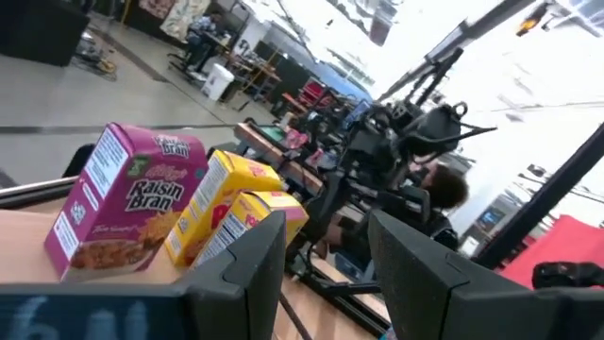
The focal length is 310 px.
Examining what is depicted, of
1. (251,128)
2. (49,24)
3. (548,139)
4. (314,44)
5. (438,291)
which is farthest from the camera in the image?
(314,44)

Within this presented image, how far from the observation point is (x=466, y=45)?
2479mm

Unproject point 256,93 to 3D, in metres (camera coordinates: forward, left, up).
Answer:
(5.699, 0.890, 1.479)

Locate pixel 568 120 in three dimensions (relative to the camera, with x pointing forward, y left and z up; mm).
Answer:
(3961, -3468, 681)

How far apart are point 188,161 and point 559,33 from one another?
12.534ft

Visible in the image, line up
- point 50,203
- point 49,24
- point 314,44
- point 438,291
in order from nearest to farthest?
point 438,291
point 50,203
point 49,24
point 314,44

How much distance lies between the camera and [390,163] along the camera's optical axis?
455 millimetres

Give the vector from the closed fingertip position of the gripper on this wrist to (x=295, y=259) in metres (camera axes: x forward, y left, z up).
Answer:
(0.641, 0.030, -0.194)

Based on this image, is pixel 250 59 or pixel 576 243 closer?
pixel 576 243

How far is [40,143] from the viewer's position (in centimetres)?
202.2

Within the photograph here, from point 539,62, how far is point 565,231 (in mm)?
1873

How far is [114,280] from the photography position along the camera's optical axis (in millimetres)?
261

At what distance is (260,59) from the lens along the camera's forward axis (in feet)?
18.210

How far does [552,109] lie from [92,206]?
17.474ft

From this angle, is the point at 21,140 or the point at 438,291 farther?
the point at 21,140

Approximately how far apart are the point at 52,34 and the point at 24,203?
3437mm

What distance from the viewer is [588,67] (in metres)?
2.954

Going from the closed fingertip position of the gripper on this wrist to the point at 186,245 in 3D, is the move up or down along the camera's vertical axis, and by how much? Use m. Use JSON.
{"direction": "down", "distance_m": 0.055}

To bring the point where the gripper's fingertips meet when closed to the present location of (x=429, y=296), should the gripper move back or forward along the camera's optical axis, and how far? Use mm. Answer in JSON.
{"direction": "back", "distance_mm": 43}

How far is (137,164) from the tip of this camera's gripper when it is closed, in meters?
0.165

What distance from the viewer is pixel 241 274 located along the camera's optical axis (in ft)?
0.201

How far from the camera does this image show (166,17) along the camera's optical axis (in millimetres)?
5248

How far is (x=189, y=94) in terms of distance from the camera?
5.219 metres

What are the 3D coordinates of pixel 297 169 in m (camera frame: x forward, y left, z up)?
(1.741, 0.035, 0.016)

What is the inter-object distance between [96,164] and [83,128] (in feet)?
9.246

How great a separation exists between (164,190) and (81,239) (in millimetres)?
66

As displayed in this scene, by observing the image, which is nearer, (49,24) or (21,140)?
(21,140)
